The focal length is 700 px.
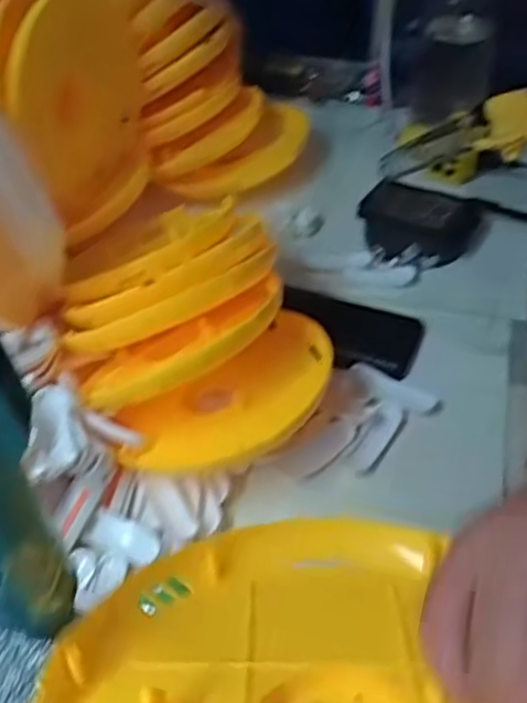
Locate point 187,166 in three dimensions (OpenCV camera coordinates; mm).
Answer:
(-81, -192, 745)

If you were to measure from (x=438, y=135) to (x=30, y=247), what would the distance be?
37.7 cm

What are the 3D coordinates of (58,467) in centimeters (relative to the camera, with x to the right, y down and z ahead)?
(-13.4, 7.6, 44.2)

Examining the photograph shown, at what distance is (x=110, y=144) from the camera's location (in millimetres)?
696

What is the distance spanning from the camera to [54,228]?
0.479 m

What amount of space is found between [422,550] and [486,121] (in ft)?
1.491

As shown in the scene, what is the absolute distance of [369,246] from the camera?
693 millimetres

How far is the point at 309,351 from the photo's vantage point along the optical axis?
1.818ft

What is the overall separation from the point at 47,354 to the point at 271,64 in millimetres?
559

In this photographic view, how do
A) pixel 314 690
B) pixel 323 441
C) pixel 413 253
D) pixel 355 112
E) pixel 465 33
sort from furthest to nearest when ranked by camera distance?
pixel 355 112 > pixel 465 33 > pixel 413 253 > pixel 323 441 > pixel 314 690

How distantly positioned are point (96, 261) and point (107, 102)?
0.151 m

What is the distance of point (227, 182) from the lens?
2.432 feet

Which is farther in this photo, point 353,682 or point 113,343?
point 113,343

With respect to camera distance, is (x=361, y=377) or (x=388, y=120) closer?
(x=361, y=377)

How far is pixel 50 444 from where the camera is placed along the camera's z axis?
454 millimetres

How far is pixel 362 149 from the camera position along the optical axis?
32.24 inches

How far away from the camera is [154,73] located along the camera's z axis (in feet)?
2.347

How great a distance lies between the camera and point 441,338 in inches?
24.08

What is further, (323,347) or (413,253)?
(413,253)

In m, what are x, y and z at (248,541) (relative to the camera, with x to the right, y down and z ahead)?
(-0.007, 0.081, 0.290)

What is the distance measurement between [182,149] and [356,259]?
0.736 ft

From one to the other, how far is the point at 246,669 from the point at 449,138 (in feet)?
1.744

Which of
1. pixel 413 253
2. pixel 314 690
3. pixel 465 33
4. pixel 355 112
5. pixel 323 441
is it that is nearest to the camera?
pixel 314 690
